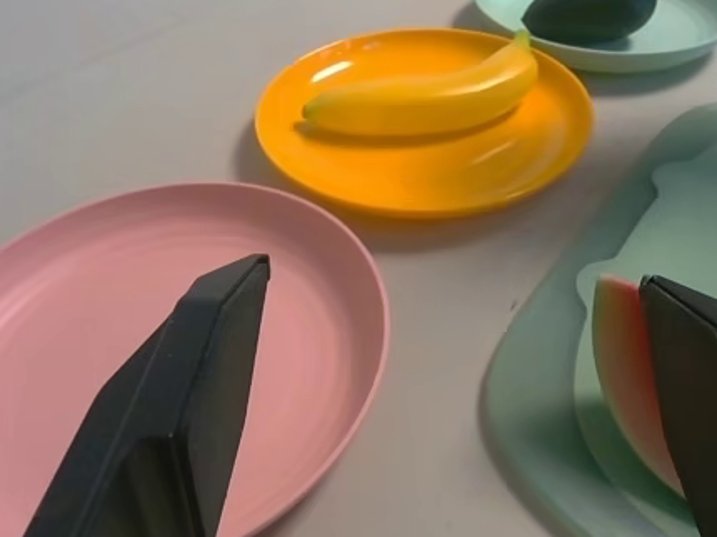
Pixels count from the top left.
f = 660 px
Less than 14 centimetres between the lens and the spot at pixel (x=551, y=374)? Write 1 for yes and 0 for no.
0
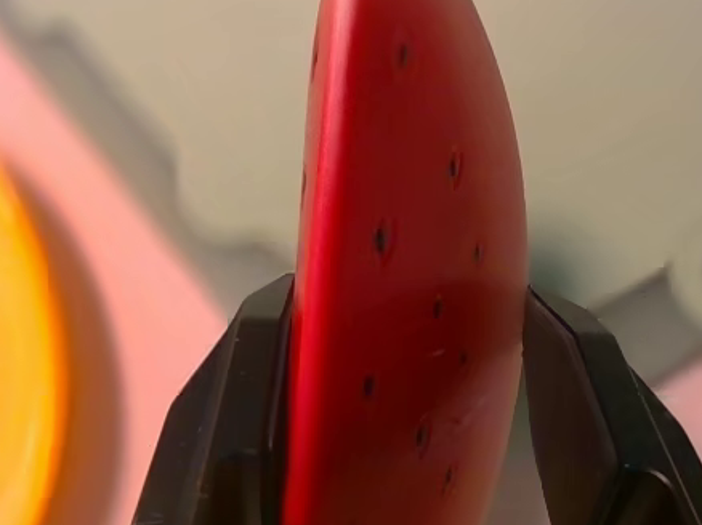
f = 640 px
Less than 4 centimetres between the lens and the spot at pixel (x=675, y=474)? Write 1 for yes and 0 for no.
0
